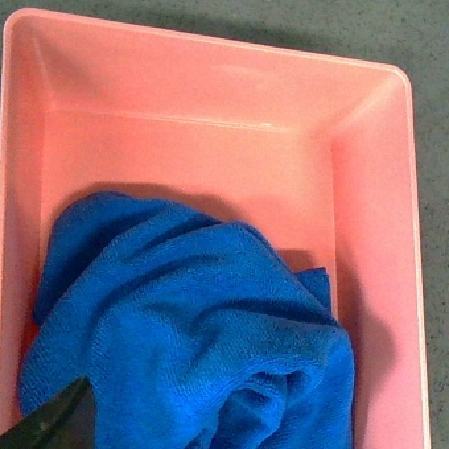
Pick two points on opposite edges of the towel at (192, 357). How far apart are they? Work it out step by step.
Real span ~ 20.7 cm
Edges: (20, 399), (338, 323)
Span in pixels = sqrt((338 - 20)**2 + (399 - 323)**2) = 327 px
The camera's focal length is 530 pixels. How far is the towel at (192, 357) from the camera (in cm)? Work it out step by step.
Distance = focal length * real span / span in pixels = 530 * 20.7 / 327 = 33.6 cm
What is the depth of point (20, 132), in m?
0.30
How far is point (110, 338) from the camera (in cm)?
31.3
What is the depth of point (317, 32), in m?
0.46
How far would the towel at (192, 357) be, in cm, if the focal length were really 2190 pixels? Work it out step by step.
Distance = focal length * real span / span in pixels = 2190 * 20.7 / 327 = 138.6 cm
